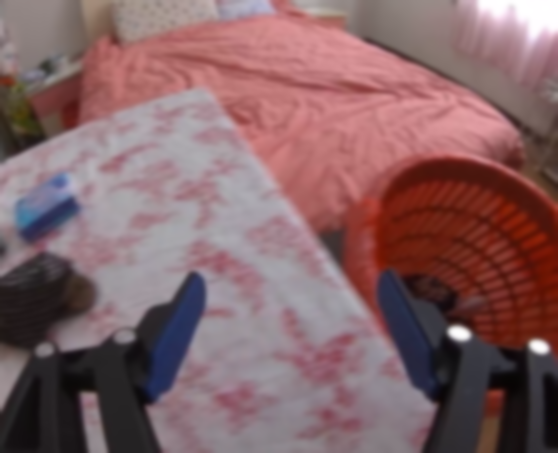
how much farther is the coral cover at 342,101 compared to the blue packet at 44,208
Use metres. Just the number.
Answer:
0.655
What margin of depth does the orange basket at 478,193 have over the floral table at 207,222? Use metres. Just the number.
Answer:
0.076
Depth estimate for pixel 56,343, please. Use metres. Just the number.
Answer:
0.163
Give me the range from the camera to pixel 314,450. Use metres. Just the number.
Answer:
0.131
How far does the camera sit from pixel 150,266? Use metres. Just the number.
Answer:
0.209
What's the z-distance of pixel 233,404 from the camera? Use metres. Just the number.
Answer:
0.150
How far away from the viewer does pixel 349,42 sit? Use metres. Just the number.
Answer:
1.324
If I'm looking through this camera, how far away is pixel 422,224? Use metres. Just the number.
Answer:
0.370
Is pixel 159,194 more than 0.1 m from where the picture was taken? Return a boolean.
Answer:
True
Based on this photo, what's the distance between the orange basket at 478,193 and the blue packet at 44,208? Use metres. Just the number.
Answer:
0.481
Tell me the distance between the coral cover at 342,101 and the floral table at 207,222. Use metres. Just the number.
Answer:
0.792
